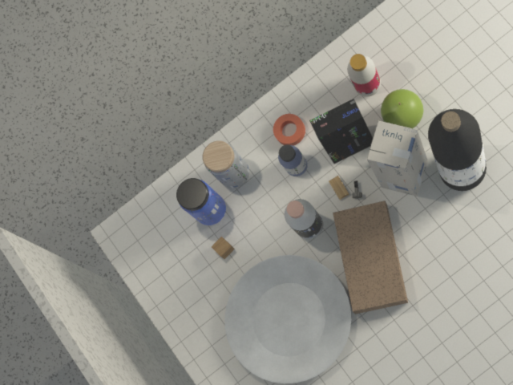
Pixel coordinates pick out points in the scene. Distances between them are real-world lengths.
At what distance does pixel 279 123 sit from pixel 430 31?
341 mm

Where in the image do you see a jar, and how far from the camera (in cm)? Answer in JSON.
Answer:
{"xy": [200, 201], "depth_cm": 223.2}

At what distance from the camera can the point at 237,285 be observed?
230.2cm

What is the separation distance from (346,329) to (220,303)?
253 mm

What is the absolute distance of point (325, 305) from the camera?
2.27 m

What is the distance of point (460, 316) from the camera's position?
221.4 cm

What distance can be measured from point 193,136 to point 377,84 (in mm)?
851

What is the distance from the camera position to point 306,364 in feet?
7.36

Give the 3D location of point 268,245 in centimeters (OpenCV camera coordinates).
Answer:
(2.4, 10.0, 232.6)

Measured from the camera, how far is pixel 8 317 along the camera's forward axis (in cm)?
307.2

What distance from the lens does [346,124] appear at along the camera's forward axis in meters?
2.16

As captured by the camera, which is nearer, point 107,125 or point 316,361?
point 316,361

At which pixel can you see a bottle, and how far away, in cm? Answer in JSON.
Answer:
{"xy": [364, 75], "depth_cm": 225.5}

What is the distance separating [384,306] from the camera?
2234 mm

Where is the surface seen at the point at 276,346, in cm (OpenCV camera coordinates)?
(3.7, 28.7, 227.3)

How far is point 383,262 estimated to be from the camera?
223.3 centimetres

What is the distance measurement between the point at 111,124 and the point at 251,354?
3.444 ft

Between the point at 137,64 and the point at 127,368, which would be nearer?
the point at 127,368
